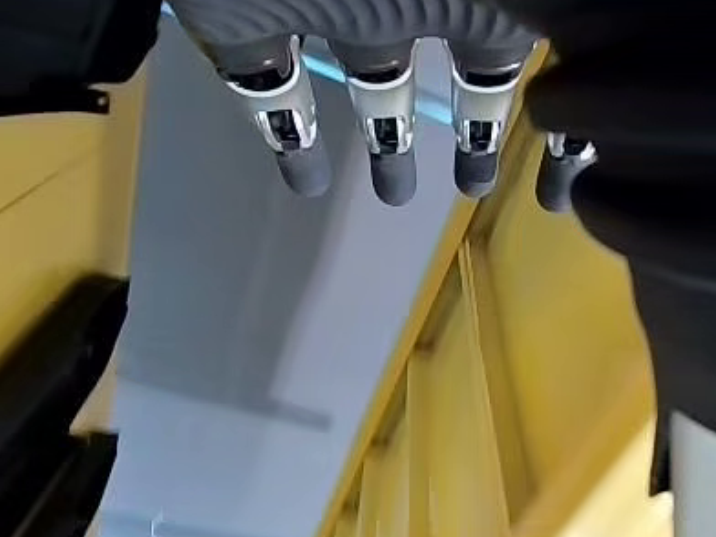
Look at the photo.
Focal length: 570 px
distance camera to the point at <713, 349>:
5.8 cm
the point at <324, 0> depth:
8.8 cm
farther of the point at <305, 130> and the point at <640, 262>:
the point at <305, 130>
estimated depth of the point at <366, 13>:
8.8 cm
